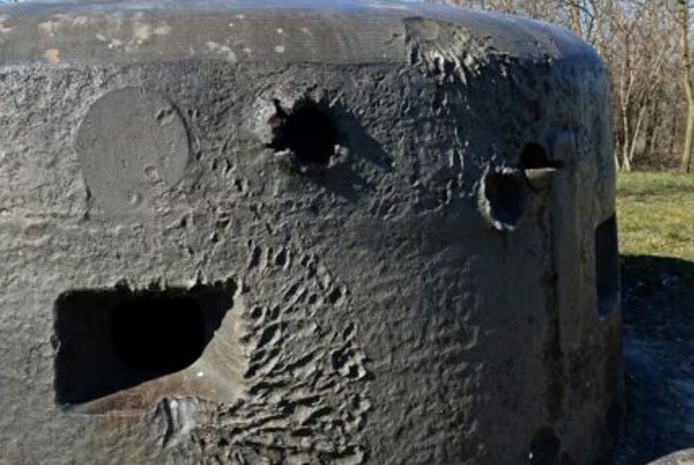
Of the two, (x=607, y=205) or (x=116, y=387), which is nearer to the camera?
(x=116, y=387)

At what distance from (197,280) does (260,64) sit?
0.70 m

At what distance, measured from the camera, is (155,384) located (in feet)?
9.90

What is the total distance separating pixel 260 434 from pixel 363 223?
751 mm

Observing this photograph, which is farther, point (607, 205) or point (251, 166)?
point (607, 205)

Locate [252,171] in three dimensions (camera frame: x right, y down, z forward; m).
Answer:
(-0.29, -0.19, 2.86)

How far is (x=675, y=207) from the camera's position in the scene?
12.5m

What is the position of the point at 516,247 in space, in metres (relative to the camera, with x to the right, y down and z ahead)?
(0.60, 0.05, 3.34)

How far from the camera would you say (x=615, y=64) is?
2184 cm

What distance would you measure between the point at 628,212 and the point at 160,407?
10047 mm

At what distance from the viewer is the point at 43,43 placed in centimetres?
281

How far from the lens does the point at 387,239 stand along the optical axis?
3015 millimetres

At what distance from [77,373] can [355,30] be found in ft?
4.68

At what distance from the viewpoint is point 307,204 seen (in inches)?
115

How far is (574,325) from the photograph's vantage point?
3663 mm

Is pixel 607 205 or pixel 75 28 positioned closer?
pixel 75 28

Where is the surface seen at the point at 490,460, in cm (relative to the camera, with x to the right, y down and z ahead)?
(50, 81, 333)

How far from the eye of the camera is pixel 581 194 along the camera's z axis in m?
3.75

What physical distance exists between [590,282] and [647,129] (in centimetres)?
2565

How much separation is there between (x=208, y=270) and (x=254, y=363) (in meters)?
0.33

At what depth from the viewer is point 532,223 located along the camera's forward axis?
11.1 feet
